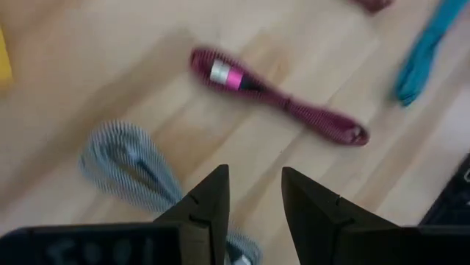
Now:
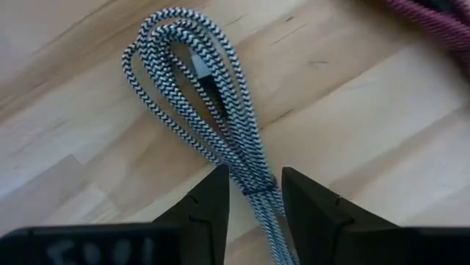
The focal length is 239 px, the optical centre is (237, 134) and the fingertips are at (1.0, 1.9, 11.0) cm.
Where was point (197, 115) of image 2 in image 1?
[137, 184]
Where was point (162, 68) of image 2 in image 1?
[108, 162]
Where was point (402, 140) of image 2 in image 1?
[271, 162]
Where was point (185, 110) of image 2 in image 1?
[128, 183]
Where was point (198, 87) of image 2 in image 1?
[133, 166]
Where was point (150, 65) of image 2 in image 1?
[100, 162]
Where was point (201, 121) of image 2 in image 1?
[140, 187]
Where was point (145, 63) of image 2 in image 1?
[96, 161]
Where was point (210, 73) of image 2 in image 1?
[139, 158]
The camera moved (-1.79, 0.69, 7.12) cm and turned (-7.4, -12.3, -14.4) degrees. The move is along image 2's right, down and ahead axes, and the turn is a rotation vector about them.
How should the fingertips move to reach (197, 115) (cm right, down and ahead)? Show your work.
Match in image 1: (137, 184)
Lens distortion: small
With the camera's turn undone = (137, 184) rotated by (7.4, 12.3, 14.4) degrees = (189, 132)
Parallax in y = 132 - 115 = 17 px
Pixels from centre = 132 - 134 = -2 px
Depth = (focal length * move down - pixels from centre * move ahead) / parallax = (239 * 0.69 - (-2) * 7.12) / 17 = (164.91 - (-14.24)) / 17 = 179.15 / 17 = 10.5 cm
Right of the camera = (x - centre x) * depth / focal length = (197 - 237) * 10.5 / 239 = -1.8 cm
Down from the camera = (y - centre y) * depth / focal length = (115 - 134) * 10.5 / 239 = -0.8 cm
Offset = (right, down, depth) - fingertips = (-1.8, -0.8, 10.5) - (1.0, 1.9, 11.0) = (-2.8, -2.7, -0.5) cm
Between the fingers? no
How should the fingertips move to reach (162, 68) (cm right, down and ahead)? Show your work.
Match in image 1: (108, 162)
Lens distortion: small
With the camera's turn undone = (108, 162) rotated by (7.4, 12.3, 14.4) degrees = (169, 106)
Parallax in y = 106 - 68 = 38 px
Pixels from centre = 106 - 134 = -28 px
Depth = (focal length * move down - pixels from centre * move ahead) / parallax = (239 * 0.69 - (-28) * 7.12) / 38 = (164.91 - (-199.36)) / 38 = 364.27 / 38 = 9.6 cm
Right of the camera = (x - centre x) * depth / focal length = (162 - 237) * 9.6 / 239 = -3.0 cm
Down from the camera = (y - centre y) * depth / focal length = (68 - 134) * 9.6 / 239 = -2.7 cm
Offset = (right, down, depth) - fingertips = (-3.0, -2.7, 9.6) - (1.0, 1.9, 11.0) = (-4.0, -4.6, -1.4) cm
Between the fingers? no
